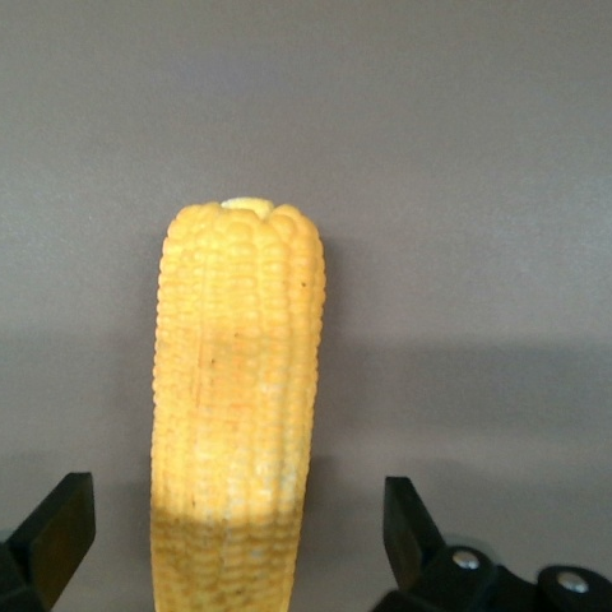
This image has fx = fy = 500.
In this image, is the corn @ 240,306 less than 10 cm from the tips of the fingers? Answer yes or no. yes
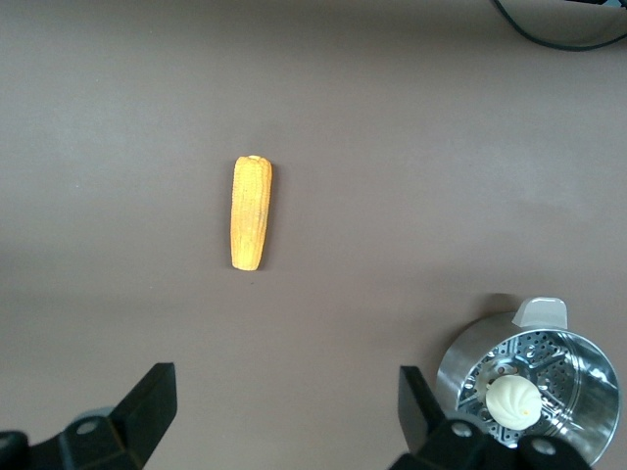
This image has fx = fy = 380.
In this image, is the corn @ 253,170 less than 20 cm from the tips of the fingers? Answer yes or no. no
